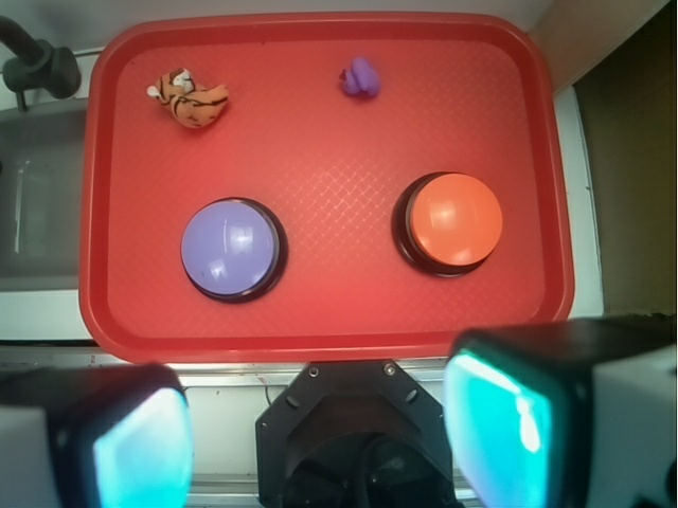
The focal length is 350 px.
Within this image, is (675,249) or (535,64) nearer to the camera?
(675,249)

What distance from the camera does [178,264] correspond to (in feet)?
0.965

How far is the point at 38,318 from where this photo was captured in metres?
0.292

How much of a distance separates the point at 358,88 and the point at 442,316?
8.20 inches

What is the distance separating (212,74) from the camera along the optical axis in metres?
0.309

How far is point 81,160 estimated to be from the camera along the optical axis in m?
0.304

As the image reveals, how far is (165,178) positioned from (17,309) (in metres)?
0.180

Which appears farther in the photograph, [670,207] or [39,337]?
[39,337]

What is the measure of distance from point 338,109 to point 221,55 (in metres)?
0.119

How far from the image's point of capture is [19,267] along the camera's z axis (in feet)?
0.969

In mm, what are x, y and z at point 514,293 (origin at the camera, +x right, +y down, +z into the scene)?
(166, 30, 296)

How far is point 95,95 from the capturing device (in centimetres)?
29.2

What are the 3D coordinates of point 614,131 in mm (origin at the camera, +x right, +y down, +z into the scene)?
(261, -114, 287)

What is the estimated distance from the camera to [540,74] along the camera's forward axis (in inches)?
12.00

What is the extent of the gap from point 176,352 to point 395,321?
0.181 meters

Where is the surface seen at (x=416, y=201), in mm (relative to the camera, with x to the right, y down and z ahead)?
(73, -44, 268)

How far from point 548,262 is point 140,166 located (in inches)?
14.42

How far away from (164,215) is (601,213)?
396mm

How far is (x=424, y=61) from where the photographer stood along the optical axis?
316 millimetres

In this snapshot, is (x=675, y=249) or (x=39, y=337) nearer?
(x=675, y=249)

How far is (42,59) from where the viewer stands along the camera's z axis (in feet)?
0.886
